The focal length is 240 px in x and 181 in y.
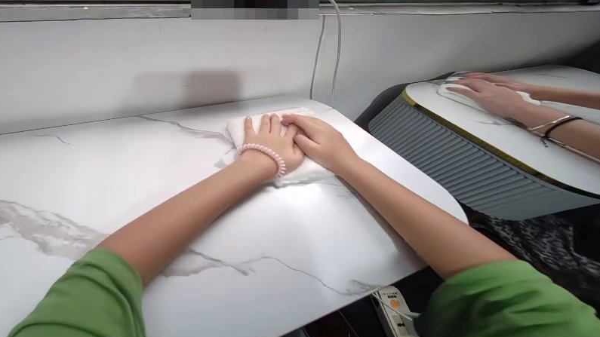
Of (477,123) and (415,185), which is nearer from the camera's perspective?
(415,185)

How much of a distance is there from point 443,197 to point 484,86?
0.432 m

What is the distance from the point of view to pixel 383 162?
457 mm

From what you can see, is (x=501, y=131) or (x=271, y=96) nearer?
(x=271, y=96)

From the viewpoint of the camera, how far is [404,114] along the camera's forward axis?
26.19 inches

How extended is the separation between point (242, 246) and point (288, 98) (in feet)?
1.295

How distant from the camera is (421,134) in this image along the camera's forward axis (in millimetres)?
657

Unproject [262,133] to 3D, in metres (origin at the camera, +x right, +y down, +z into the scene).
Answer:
(-0.054, -0.069, 0.363)

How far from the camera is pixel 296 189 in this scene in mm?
352

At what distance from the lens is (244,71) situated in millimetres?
401

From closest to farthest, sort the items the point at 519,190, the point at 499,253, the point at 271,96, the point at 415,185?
the point at 499,253, the point at 415,185, the point at 271,96, the point at 519,190

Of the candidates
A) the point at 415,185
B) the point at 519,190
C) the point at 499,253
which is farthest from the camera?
the point at 519,190

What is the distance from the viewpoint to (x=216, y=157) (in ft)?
1.112

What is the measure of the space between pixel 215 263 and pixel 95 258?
0.399 ft

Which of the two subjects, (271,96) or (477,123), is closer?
(271,96)

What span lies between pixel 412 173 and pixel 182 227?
0.366 metres

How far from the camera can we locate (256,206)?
12.42 inches

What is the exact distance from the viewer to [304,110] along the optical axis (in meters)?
0.447

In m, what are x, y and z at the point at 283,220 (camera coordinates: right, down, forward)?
(-0.023, 0.082, 0.315)

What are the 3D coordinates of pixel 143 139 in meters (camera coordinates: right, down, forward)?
(-0.229, -0.054, 0.310)

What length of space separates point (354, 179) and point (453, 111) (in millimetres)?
428

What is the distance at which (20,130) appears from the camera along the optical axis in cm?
23.5

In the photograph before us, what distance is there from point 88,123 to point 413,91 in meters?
0.688
